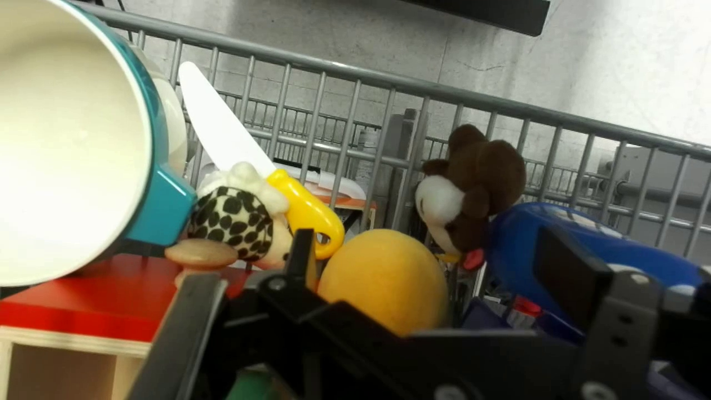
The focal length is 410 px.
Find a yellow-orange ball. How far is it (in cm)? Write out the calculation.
Pixel: (383, 278)
Opposite edges: (335, 252), (446, 306)
Apparent size = √((446 - 335)² + (306 - 252)²) = 123 px
True size ≈ 6.2 cm
Distance from the camera = focal length · true size / apparent size = 410 · 6.2 / 123 = 20.7 cm
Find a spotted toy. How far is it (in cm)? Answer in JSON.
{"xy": [230, 221], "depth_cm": 20.7}
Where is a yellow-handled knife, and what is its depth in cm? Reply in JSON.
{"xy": [305, 205], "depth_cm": 22.3}
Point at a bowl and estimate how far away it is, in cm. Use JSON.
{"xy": [67, 139], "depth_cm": 20.6}
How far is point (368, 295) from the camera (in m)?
0.190
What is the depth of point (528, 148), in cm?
98.1
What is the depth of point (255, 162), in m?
0.227
